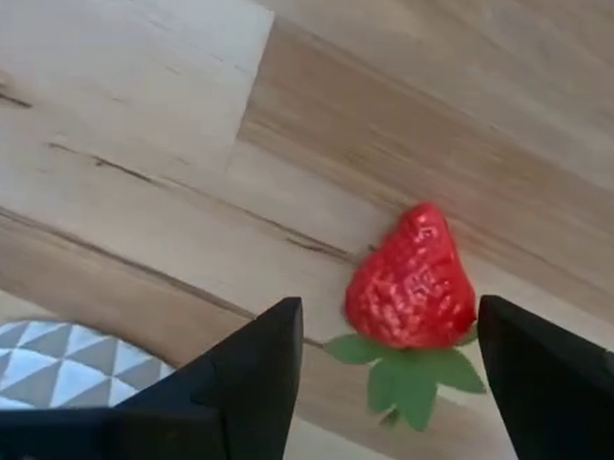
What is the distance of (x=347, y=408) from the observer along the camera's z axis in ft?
0.55

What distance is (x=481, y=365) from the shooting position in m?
0.14

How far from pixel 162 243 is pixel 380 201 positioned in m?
0.07

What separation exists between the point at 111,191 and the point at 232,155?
0.139ft

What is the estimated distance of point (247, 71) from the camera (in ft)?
0.37

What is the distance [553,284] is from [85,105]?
0.454 ft

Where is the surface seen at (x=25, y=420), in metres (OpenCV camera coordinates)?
(-0.022, 0.015, 0.037)

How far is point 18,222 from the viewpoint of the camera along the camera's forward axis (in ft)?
0.52

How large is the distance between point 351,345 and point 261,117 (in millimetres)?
75

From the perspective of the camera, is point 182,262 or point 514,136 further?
point 182,262

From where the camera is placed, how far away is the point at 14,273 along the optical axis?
17.1 centimetres

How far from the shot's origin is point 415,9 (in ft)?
0.31

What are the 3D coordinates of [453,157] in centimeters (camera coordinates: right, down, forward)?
(3.7, -1.8, 10.9)

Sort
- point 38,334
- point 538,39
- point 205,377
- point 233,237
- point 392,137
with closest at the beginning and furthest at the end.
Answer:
point 205,377 → point 538,39 → point 392,137 → point 233,237 → point 38,334

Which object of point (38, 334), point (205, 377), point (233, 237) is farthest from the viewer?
point (38, 334)

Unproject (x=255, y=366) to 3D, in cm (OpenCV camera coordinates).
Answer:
(-0.8, 2.2, 7.2)

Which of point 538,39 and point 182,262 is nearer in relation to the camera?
point 538,39

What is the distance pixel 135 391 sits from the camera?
15.0cm

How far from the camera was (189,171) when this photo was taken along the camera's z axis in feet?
0.43

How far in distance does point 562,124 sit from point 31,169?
148 millimetres

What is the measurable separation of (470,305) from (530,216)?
0.092 feet

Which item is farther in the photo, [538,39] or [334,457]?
[334,457]

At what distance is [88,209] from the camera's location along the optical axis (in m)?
0.15
